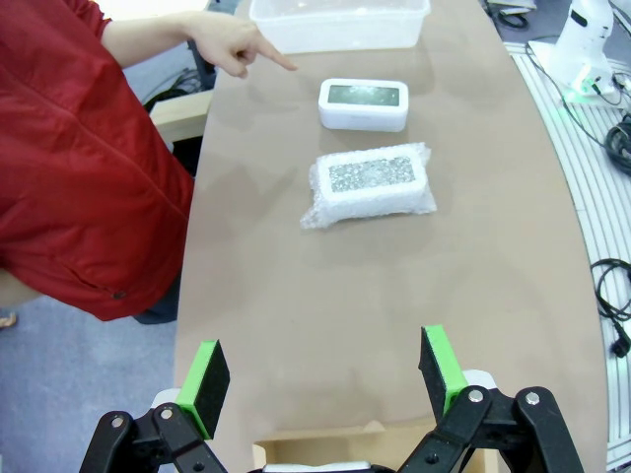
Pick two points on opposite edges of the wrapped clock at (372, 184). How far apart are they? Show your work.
Real span ~ 14.9 cm
Edges: (313, 192), (427, 177)
Span in the image = sqrt((427 - 313)**2 + (192 - 177)**2) = 115 px
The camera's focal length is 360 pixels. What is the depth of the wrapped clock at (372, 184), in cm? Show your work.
Distance = focal length * real span / span in the image = 360 * 14.9 / 115 = 46.6 cm
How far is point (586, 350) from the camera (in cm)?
38.2
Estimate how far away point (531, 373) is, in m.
0.384
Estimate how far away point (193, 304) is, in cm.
46.8
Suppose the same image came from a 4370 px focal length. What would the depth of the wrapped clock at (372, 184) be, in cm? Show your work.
Distance = focal length * real span / span in the image = 4370 * 14.9 / 115 = 566.2 cm
